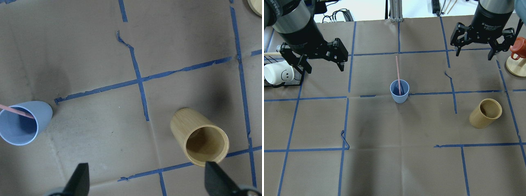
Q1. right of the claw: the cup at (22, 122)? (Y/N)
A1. N.

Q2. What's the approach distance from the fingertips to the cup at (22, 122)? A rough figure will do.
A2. The cup at (22, 122) lies ahead of the gripper tips, along the gripper axis, by 25 cm.

